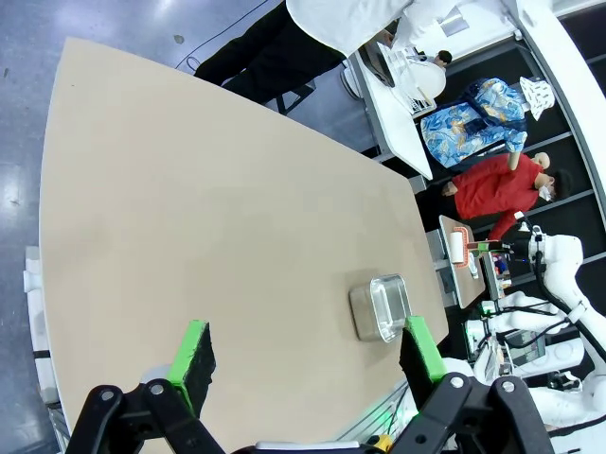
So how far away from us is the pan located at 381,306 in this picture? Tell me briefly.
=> Somewhere near 66.1 cm.
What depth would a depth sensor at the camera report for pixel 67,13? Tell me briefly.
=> Close to 106.6 cm.
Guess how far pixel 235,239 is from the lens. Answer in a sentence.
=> The depth is 46.4 cm.
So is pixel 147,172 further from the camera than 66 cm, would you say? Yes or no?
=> No.
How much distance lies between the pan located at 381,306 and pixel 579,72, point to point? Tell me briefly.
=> About 442.4 cm, straight-line.
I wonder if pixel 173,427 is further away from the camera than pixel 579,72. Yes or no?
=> No.
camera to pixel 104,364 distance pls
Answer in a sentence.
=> It's roughly 27.2 cm from the lens.
